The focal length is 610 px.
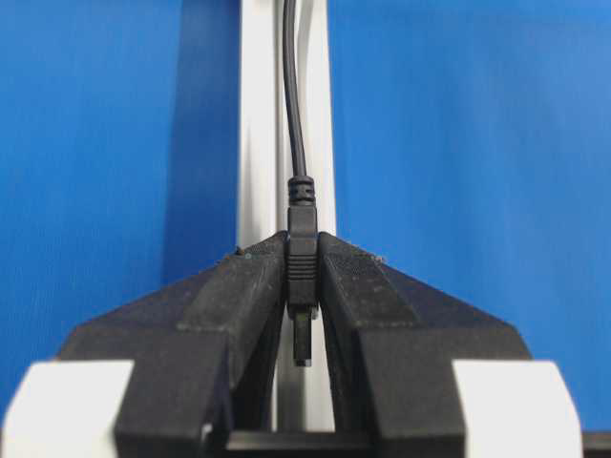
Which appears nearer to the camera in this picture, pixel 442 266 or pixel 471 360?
pixel 471 360

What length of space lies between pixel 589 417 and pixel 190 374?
175 millimetres

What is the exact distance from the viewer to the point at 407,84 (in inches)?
9.28

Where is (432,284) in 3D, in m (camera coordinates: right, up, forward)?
(0.047, -0.020, 0.208)

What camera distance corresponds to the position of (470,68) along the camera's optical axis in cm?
24.2

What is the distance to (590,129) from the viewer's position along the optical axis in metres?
0.238

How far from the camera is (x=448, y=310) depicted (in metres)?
0.085

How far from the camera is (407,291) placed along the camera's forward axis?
9.7 cm

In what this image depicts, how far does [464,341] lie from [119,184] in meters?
0.158

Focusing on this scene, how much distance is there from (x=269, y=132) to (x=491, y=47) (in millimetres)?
113

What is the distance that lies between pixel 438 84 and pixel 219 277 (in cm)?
16.3

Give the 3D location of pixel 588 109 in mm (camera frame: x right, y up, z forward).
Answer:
(118, 46, 242)

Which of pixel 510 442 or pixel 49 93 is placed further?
pixel 49 93

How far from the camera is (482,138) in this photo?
9.08 inches

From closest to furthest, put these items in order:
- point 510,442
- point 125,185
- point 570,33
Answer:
point 510,442, point 125,185, point 570,33

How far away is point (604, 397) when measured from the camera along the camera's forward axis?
0.659ft

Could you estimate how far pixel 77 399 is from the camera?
65mm

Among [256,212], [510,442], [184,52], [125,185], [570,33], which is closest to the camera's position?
[510,442]

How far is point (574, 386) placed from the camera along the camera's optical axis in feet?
0.659

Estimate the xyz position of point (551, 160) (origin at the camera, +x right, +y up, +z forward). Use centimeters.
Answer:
(9.8, 2.4, 23.1)

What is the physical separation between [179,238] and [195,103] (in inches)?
2.05

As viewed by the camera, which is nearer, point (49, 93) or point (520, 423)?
point (520, 423)

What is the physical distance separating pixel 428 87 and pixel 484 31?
0.040m
